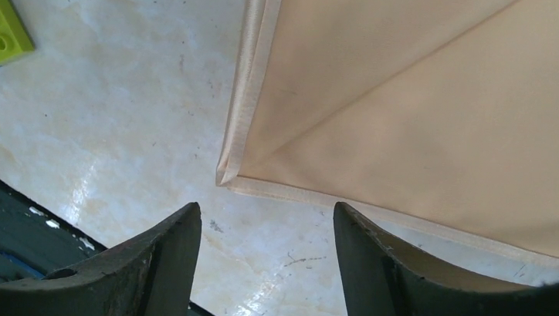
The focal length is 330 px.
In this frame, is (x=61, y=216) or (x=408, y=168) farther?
(x=61, y=216)

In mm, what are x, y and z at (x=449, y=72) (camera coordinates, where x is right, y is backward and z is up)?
(93, -183, 47)

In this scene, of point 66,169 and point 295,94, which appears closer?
point 295,94

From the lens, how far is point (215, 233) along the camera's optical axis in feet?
0.813

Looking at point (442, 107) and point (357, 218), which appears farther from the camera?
point (442, 107)

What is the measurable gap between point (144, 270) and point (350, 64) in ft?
0.506

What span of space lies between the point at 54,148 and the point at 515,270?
0.335 meters

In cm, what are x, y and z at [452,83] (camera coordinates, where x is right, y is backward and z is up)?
(9.6, -18.5, 4.1)

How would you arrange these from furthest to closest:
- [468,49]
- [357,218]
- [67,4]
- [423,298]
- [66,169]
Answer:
[66,169] → [67,4] → [468,49] → [357,218] → [423,298]

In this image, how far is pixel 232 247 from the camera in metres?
0.250

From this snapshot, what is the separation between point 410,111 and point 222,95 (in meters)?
0.113

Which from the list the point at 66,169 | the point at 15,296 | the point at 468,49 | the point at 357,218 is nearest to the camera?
the point at 15,296

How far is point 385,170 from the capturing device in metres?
0.209

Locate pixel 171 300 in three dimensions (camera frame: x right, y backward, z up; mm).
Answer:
(-34, -102, -44)

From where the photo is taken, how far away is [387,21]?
7.05 inches

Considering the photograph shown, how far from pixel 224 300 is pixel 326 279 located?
0.088m

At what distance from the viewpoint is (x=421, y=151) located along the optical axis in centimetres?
20.1

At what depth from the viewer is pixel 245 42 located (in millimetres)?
196

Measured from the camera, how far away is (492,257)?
0.219 m

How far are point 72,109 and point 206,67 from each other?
0.343 ft

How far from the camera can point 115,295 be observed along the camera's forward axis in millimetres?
66

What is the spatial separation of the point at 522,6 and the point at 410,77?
60 millimetres

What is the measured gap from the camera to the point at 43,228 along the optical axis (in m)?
0.272
